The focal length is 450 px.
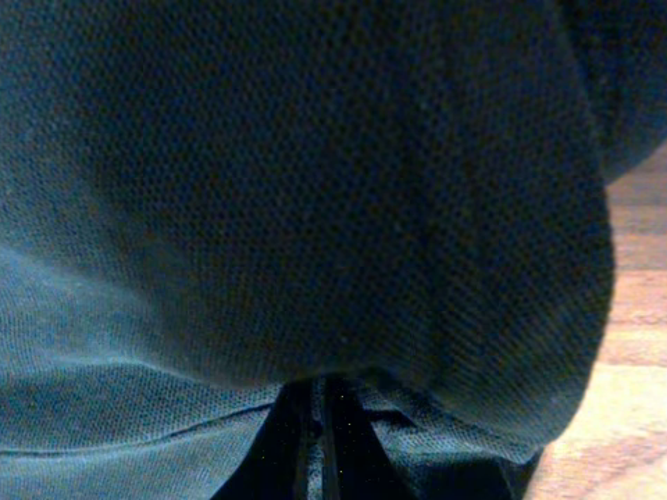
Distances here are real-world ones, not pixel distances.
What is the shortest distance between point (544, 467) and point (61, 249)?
11.1 cm

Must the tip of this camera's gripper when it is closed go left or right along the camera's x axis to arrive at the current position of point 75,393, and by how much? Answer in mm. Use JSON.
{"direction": "left", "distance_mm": 55}

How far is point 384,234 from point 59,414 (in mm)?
92

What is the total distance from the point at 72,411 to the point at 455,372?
8.7 cm

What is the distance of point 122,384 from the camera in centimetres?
9.7

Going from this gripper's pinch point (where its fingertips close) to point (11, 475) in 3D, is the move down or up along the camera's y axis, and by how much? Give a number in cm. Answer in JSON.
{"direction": "down", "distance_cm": 2.7}

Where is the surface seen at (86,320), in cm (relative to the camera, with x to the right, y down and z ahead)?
(-4.9, 1.4, 8.7)

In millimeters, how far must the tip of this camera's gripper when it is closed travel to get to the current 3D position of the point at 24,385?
69

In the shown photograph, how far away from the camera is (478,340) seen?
0.220 feet

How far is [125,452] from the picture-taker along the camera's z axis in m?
0.10

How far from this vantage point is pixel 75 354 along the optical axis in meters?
0.09

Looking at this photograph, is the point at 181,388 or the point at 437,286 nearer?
the point at 437,286

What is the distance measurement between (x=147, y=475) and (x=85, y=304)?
0.172ft

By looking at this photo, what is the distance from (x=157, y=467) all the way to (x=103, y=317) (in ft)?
0.15

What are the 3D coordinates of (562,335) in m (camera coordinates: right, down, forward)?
(0.034, 0.013, 0.068)

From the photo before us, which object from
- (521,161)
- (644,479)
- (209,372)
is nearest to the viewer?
(521,161)

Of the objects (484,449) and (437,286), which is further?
(484,449)

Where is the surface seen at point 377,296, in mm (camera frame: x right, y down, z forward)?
(6, 7, 66)

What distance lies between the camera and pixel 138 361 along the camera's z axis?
90 mm

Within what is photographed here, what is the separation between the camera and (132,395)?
0.319 feet

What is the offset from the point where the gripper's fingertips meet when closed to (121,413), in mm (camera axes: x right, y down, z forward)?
(-44, 2, 4)

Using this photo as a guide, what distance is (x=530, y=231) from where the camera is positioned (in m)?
0.06

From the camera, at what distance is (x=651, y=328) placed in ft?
0.27

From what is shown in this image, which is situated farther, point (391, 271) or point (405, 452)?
point (405, 452)

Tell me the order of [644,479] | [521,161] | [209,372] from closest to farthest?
[521,161] < [209,372] < [644,479]

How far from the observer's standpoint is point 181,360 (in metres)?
0.08
